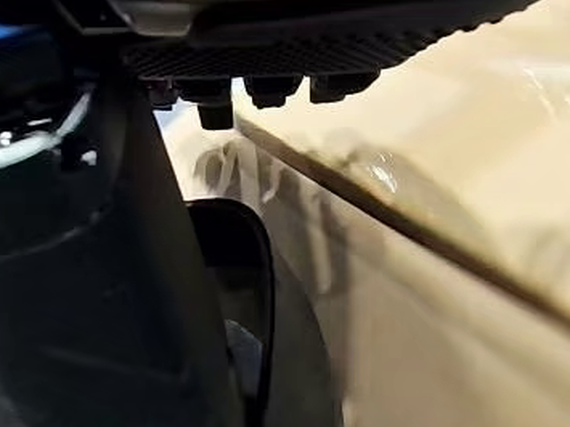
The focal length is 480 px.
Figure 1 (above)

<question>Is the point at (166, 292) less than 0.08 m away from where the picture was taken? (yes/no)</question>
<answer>yes</answer>
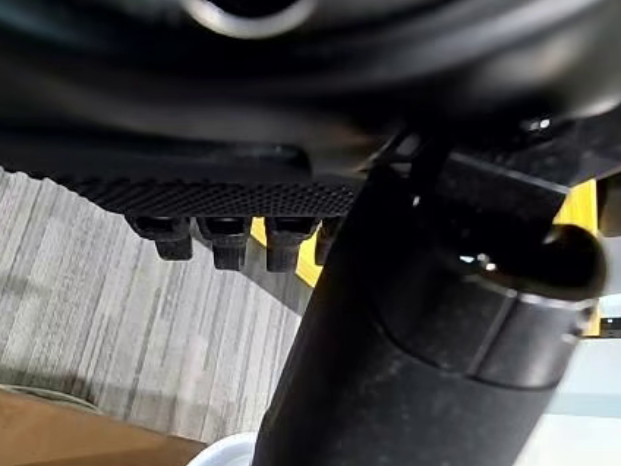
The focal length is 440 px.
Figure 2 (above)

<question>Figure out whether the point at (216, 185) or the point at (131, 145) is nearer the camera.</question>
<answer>the point at (131, 145)</answer>
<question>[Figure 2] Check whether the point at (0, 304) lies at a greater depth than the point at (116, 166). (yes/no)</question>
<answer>yes</answer>
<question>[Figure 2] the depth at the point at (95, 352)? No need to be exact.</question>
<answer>0.57 m</answer>
